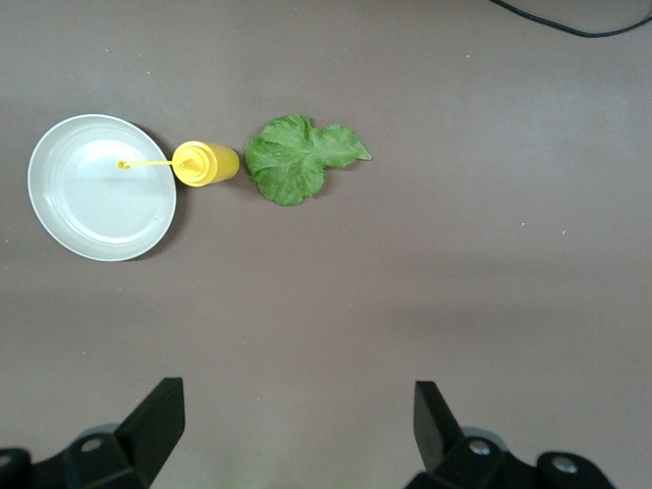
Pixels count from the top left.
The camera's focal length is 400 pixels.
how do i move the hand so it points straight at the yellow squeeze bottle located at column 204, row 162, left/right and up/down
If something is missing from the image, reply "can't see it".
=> Move the gripper 0.115 meters left and 0.117 meters up.
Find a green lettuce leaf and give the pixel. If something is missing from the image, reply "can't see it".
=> column 296, row 158
